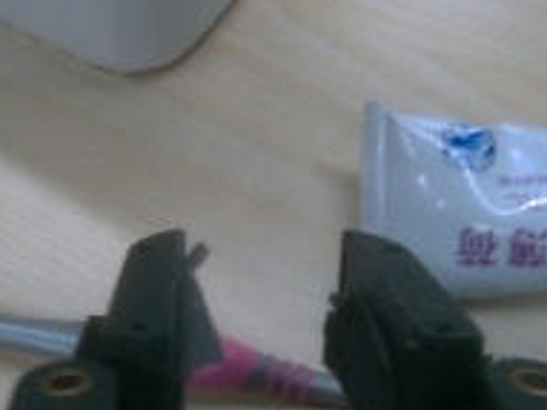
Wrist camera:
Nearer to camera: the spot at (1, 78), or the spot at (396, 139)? The spot at (396, 139)
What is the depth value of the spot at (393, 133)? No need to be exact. Approx. 142 mm
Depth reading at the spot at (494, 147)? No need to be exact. Approx. 141 mm
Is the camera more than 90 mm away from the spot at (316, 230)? Yes
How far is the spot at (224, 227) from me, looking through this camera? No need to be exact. Approx. 153 mm
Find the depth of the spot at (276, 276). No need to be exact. Approx. 148 mm
